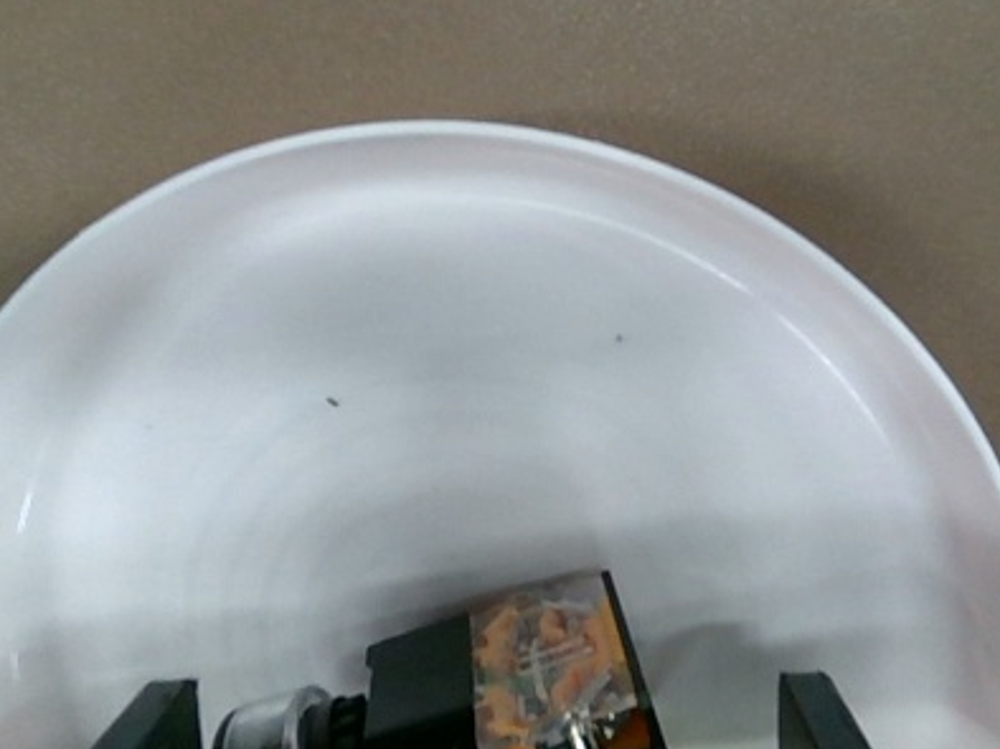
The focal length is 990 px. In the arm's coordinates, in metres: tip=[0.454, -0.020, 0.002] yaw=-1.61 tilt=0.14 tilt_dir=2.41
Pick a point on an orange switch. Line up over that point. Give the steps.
Orange switch: at (473, 740)
Going straight down, the gripper lands at: (489, 694)
Gap right in the image ≈ 0.002 m
Gap up in the image ≈ 0.008 m, after correcting for the viewing angle (in raw pixels, the point is below the landing spot)
Image right, in the arm's axes = (cos(yaw), sin(yaw)) = (cos(-1.61), sin(-1.61)) = (-0.039, -0.999)
Image up, in the arm's axes = (-sin(yaw), cos(yaw)) = (0.999, -0.039)
Move = gap right × image right + gap up × image up = 0.002 × (-0.039, -0.999) + 0.008 × (0.999, -0.039) = (0.008, -0.002) m
Goal = tip + move = (0.454, -0.020) + (0.008, -0.002) = (0.462, -0.022) m
Length of the move = √(0.008² + (-0.002)²) = 0.008 m
Lined up before moving (within 0.02 m)? 0.008 < 0.02, so yes
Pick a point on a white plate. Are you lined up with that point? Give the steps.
White plate: at (498, 359)
Going straight down, the gripper lands at: (489, 694)
Gap right in the image ≈ 0.002 m
Gap up in the image ≈ 0.055 m
Image right, in the arm's axes = (cos(yaw), sin(yaw)) = (cos(-1.61), sin(-1.61)) = (-0.039, -0.999)
Image up, in the arm's axes = (-sin(yaw), cos(yaw)) = (0.999, -0.039)
Move = gap right × image right + gap up × image up = 0.002 × (-0.039, -0.999) + 0.055 × (0.999, -0.039) = (0.055, -0.004) m
Goal = tip + move = (0.454, -0.020) + (0.055, -0.004) = (0.509, -0.024) m
Length of the move = √(0.055² + (-0.004)²) = 0.055 m
Lined up (within 0.02 m)? 0.055 ≥ 0.02, so no
